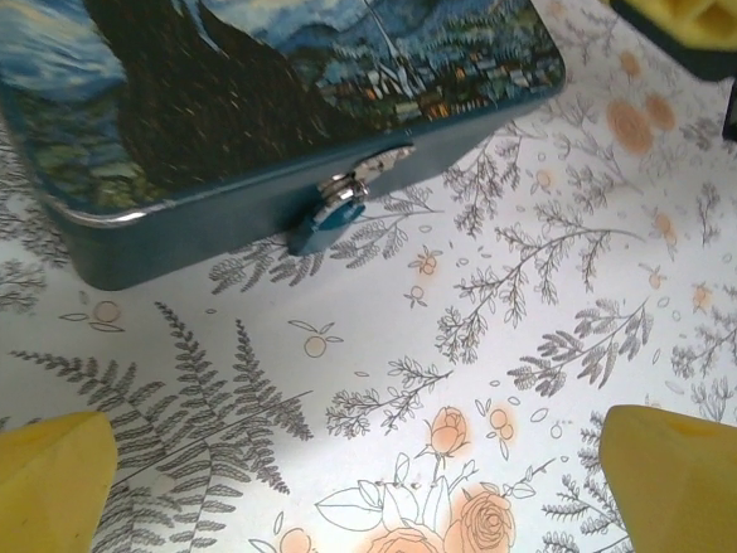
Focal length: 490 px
Prompt: Is the box at <256, 87> on the gripper's right or left side?
Response: Left.

Prompt: Along the gripper's pointing direction, how far is the fingertip plane from the padlock at <338, 213>? No need to be exact. Don't use digits.
Response: Nine centimetres.

Prompt: Robot, how far up or down in your own frame do you need to shift to line up with the box at <256, 87>? No need to be exact. Don't use digits.
Response: Up: six centimetres.

Prompt: Distance and direction, both horizontal and vertical, from the gripper's aim to the padlock at <338, 213>? No need to be exact. Don't use digits.
Response: Left: one centimetre and up: one centimetre.

Prompt: Along the viewing direction, how far away is the box at <256, 87>? No need to be exact. Don't use digits.
Response: Twelve centimetres.

